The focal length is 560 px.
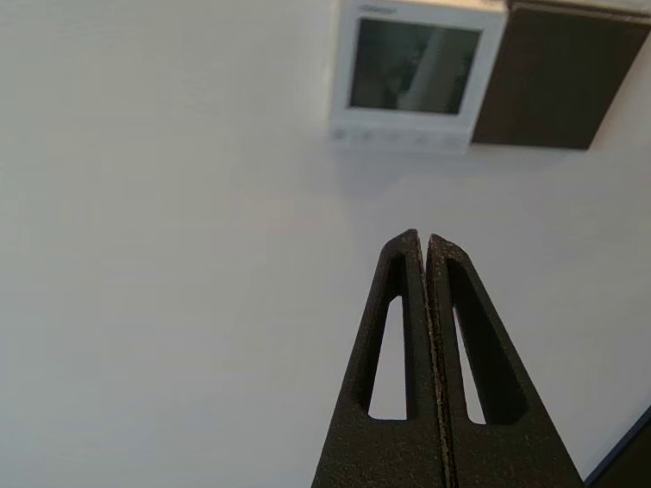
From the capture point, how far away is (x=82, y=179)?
32.3 centimetres

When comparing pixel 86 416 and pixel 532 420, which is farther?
pixel 86 416

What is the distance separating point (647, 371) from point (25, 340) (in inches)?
21.69

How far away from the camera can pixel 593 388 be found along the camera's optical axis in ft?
1.783

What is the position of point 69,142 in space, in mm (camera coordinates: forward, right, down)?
(307, -132, -52)

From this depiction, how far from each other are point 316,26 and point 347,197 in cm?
10.7

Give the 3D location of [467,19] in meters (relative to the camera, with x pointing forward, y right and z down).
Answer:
(0.252, 0.064, -0.101)

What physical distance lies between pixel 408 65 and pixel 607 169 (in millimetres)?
166

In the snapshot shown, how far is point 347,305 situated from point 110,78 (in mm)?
219

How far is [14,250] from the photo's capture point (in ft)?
1.159

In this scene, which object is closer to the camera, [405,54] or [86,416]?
[405,54]

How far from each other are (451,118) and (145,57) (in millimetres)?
152

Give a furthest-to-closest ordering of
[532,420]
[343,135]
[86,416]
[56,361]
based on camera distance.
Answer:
[86,416]
[56,361]
[343,135]
[532,420]

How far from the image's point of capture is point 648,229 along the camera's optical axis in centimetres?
39.1

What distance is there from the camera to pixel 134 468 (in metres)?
0.551

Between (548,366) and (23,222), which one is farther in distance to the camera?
(548,366)

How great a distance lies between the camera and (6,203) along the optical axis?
32.9 cm

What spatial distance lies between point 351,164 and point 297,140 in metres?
0.035

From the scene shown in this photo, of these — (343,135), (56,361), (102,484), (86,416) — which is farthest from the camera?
(102,484)

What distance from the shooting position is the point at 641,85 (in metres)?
0.307

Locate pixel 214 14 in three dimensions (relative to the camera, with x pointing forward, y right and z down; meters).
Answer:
(0.266, -0.050, -0.105)

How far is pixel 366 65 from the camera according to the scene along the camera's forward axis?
0.267 m

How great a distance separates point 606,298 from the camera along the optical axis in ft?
1.455
